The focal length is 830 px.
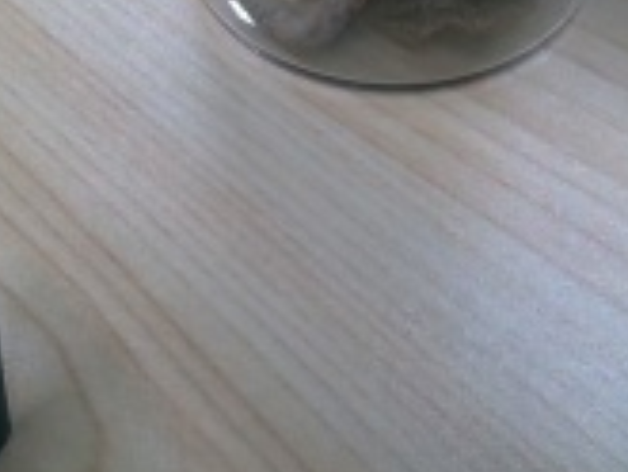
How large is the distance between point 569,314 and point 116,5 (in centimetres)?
7.9

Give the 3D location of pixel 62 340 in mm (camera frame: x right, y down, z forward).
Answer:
(-31, 13, 102)

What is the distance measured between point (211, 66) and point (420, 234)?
3.9cm

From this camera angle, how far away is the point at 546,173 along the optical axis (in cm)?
11.1

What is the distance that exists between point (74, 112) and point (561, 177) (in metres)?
0.068

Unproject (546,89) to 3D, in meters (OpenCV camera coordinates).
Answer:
(0.033, -0.021, 0.117)

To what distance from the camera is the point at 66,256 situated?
0.107 meters

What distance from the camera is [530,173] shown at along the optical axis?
0.364 feet

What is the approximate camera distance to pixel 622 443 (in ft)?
0.313

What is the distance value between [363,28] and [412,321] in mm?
39

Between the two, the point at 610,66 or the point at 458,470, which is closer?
the point at 458,470

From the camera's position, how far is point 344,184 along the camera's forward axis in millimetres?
111

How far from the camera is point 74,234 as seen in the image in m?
0.108

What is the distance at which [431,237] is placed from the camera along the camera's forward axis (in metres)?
0.107

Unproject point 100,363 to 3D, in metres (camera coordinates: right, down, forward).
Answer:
(-0.026, 0.015, 0.100)

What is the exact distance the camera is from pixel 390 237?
107 mm

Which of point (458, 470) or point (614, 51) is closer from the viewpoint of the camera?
point (458, 470)

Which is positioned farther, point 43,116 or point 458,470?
point 43,116

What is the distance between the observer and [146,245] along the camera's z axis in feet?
0.351

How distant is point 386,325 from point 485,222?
0.019 meters

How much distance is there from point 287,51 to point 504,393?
5.4 cm
